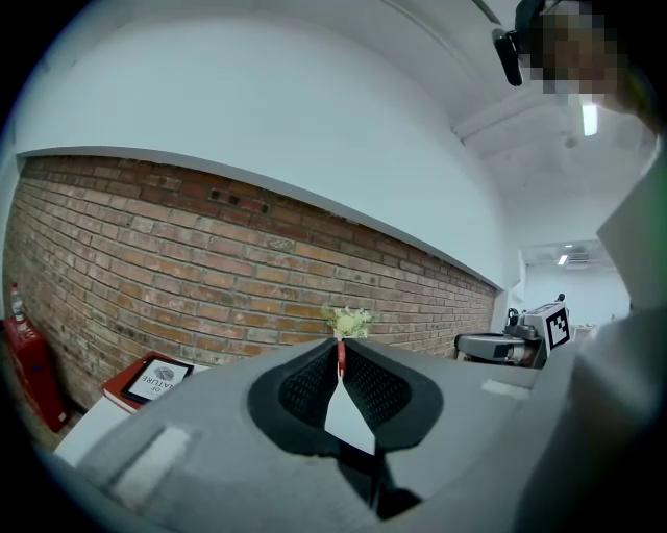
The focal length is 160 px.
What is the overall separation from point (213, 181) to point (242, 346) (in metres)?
0.620

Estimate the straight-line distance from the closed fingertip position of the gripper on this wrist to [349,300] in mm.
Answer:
587

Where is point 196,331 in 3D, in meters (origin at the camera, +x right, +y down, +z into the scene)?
(-0.495, 0.243, 0.423)

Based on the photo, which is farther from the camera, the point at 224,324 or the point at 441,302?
the point at 441,302

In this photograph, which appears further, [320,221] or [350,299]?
[350,299]

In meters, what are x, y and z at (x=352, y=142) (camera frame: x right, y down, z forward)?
(0.067, -0.495, 0.547)

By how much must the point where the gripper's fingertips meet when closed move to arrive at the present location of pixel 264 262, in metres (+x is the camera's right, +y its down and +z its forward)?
(-0.269, -0.055, 0.430)

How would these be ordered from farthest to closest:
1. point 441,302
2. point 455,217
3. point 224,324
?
point 441,302 → point 455,217 → point 224,324

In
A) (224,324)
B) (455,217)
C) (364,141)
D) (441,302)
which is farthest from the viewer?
(441,302)

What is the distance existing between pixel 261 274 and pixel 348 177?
0.476 meters

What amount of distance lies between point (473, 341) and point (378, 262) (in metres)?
0.603

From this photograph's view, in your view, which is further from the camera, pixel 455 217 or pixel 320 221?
pixel 455 217

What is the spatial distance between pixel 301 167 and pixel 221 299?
526 mm

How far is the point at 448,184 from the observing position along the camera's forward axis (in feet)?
2.850

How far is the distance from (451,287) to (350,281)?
3.115 ft

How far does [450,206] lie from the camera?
0.861m

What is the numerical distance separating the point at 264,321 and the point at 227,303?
14.5 cm

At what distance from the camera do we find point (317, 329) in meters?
0.616

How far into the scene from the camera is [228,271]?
48.7 centimetres

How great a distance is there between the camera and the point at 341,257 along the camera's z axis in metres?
0.672

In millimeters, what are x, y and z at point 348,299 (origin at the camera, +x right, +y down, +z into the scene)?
(55, 159, 681)

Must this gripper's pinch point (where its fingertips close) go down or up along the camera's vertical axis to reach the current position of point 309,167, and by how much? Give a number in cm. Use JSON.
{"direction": "up", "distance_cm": 37.3}

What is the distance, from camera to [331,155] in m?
0.507

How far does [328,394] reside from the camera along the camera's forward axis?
81 millimetres

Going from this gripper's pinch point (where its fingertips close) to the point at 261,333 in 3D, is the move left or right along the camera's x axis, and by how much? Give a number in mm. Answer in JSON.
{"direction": "left", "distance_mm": 286}

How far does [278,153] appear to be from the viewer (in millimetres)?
428

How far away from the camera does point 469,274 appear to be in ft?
4.113
